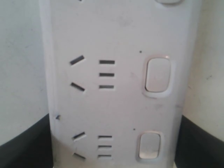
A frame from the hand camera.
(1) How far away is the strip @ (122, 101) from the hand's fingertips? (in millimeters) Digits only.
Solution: 49
